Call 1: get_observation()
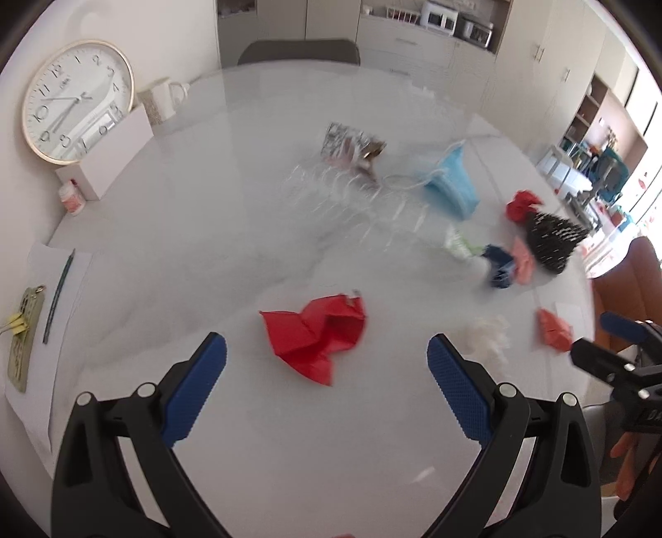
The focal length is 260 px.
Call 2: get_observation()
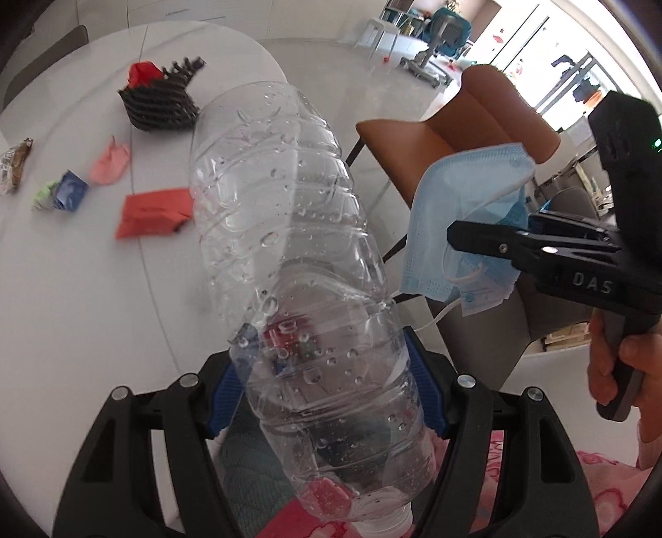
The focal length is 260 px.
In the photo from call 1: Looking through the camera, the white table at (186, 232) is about 26 centimetres away.
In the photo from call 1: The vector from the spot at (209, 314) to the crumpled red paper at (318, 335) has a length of 11 centimetres.
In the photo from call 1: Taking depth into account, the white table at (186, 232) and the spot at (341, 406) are 25 centimetres apart.
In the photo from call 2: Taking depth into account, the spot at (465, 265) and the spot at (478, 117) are 93 centimetres apart.
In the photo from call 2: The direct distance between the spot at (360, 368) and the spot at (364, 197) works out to 123 centimetres.
